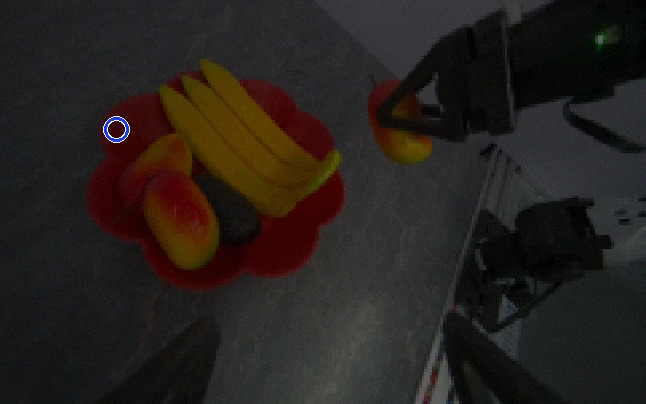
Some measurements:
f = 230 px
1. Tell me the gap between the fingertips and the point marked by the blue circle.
26.9 centimetres
